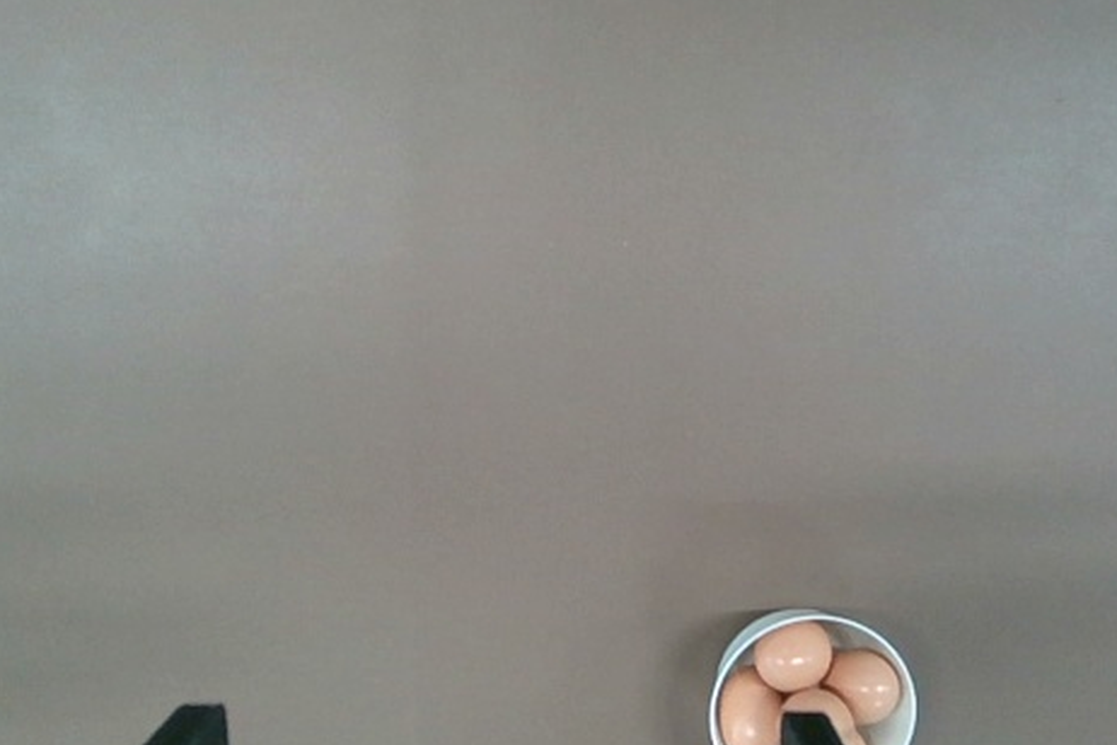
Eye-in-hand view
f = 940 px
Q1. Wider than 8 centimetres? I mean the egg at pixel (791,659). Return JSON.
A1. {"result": false}

